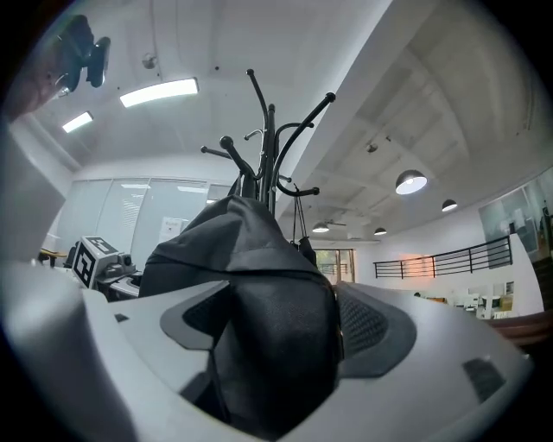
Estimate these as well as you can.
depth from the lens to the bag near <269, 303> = 0.10 m
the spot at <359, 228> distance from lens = 4.31 m
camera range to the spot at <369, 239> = 4.98 m
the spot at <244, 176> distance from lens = 0.22 m
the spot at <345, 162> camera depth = 2.64 m
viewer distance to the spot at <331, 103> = 0.65 m
